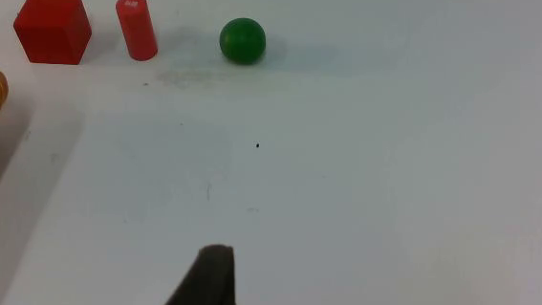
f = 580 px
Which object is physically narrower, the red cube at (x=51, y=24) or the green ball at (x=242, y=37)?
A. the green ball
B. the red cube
A. the green ball
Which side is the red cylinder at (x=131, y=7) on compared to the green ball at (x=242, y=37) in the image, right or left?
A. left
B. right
A. left
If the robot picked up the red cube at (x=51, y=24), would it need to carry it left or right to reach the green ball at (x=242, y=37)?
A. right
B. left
A. right
